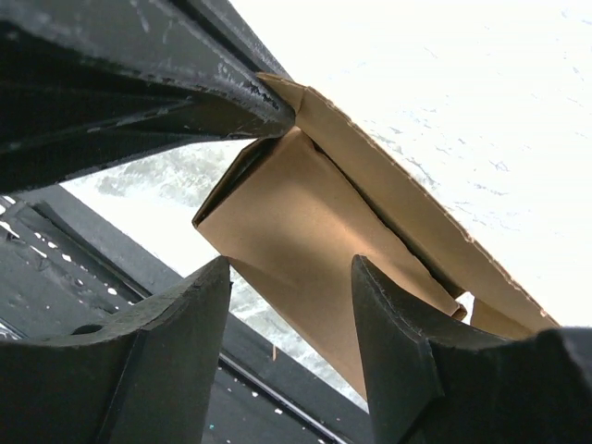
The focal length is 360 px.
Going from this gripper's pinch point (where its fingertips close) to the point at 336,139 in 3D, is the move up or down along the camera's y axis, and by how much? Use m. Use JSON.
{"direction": "up", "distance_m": 0.042}

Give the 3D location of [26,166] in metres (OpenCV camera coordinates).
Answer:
(-0.061, -0.012, 0.080)

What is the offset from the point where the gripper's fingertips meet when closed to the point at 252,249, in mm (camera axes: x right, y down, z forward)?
(-16, -6, 3)

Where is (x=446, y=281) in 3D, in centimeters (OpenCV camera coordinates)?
(6.0, 2.6, 15.3)

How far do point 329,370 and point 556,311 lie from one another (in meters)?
0.173

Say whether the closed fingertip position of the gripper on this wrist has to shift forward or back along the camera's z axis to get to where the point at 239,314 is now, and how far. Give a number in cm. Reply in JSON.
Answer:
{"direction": "forward", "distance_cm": 10.4}

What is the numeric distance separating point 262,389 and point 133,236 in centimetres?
14.0

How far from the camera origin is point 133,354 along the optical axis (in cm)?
6.5

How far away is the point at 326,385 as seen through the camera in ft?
0.846

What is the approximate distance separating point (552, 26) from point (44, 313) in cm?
41.5

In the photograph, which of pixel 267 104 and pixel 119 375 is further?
pixel 267 104

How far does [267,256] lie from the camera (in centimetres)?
15.3

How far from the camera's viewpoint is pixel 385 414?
86 millimetres

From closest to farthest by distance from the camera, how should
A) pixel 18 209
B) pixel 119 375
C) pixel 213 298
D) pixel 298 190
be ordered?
pixel 119 375, pixel 213 298, pixel 298 190, pixel 18 209

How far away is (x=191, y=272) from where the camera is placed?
25.2 cm

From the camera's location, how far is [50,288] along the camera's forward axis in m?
0.245

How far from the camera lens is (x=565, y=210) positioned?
26.6 centimetres

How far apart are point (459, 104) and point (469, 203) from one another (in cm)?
7.2

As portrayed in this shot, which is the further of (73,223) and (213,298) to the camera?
(73,223)

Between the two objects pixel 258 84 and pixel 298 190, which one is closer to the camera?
pixel 258 84

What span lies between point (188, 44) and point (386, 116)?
0.713 ft

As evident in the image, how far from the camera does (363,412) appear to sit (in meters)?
0.260

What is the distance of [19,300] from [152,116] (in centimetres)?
24.3

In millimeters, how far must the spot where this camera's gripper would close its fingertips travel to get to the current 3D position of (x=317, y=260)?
12

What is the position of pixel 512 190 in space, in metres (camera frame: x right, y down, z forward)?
(0.154, -0.022, 0.264)

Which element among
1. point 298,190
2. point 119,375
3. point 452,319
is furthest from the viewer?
point 298,190

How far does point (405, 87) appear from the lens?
10.23 inches
